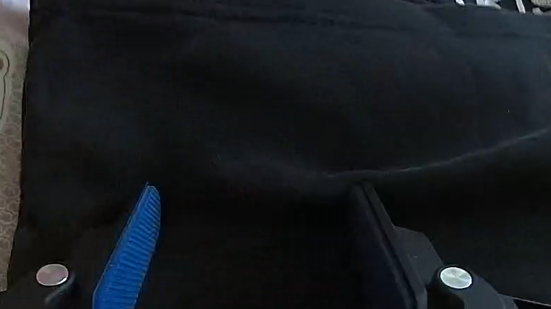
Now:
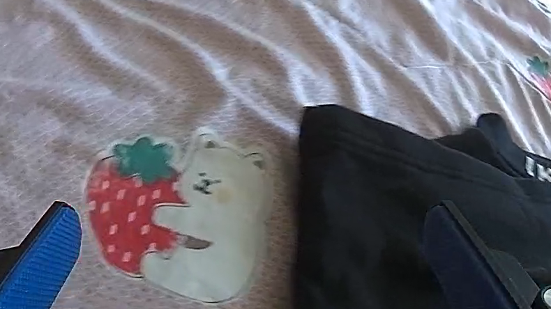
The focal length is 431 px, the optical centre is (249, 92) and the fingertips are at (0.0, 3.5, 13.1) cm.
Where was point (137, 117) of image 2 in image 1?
out of view
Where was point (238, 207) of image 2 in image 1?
out of view
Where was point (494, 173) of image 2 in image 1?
[383, 4]
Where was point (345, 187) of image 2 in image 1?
[69, 74]
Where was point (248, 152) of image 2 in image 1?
out of view
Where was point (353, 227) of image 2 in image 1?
[87, 134]
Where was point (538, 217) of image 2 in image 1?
[480, 61]
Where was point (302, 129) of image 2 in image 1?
[32, 2]
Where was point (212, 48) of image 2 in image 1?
out of view
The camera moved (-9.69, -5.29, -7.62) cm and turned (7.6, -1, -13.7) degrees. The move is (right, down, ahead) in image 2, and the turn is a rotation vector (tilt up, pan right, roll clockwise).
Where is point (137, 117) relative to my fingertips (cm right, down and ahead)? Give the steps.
Same point in image 1: out of view, so can't triangulate
Depth ≈ 22.7 cm
Right of the camera = (x − centre x) × depth / focal length = (137 − 249) × 22.7 / 431 = -5.9 cm
Down from the camera = (y − centre y) × depth / focal length = (117 − 92) × 22.7 / 431 = 1.3 cm
Offset = (right, down, depth) − fingertips = (-5.9, 1.3, 22.7) − (0.0, 3.5, 13.1) = (-5.9, -2.2, 9.6) cm
Between the fingers? no
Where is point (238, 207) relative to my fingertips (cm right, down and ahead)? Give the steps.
Same point in image 1: out of view, so can't triangulate
Depth ≈ 20.7 cm
Right of the camera ≈ -0.5 cm
Down from the camera ≈ 5.7 cm
Offset = (right, down, depth) − fingertips = (-0.5, 5.7, 20.7) − (0.0, 3.5, 13.1) = (-0.5, 2.2, 7.6) cm
Between the fingers? no
